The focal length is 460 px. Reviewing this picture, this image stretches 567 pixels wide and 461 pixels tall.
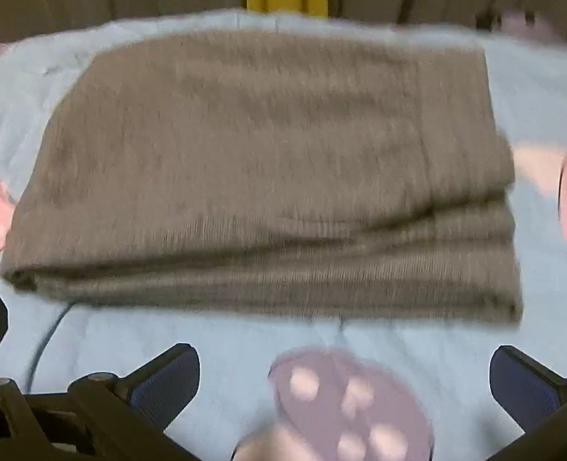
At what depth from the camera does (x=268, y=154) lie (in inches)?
11.83

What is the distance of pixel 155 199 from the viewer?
27.4 centimetres

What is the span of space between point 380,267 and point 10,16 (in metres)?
1.561

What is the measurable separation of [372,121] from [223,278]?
5.31 inches

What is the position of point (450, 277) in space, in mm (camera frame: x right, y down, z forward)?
(87, 25, 235)

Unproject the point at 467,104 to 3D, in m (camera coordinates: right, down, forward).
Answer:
(0.115, -0.081, 0.275)

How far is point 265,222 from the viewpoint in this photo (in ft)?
0.780

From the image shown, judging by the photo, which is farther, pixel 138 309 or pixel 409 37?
pixel 409 37

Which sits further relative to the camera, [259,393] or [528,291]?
[528,291]

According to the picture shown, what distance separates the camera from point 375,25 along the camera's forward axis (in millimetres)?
1187

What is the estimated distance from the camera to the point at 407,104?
0.288m

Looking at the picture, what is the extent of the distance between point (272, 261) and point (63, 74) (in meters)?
0.402

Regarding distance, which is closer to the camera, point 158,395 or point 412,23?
point 158,395

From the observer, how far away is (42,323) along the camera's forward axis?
0.266 metres

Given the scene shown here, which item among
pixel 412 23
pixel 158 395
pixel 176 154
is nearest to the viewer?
pixel 158 395

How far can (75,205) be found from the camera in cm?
28.3

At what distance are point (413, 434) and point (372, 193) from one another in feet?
0.411

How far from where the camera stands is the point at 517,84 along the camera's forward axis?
44.1 cm

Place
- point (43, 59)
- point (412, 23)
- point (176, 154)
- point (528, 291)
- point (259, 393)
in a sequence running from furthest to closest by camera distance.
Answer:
point (412, 23), point (43, 59), point (176, 154), point (528, 291), point (259, 393)

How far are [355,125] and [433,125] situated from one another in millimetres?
51

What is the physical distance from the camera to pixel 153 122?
1.078 ft

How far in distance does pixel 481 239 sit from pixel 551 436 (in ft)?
0.654

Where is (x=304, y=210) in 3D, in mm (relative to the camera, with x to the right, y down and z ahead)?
(11, -10, 240)
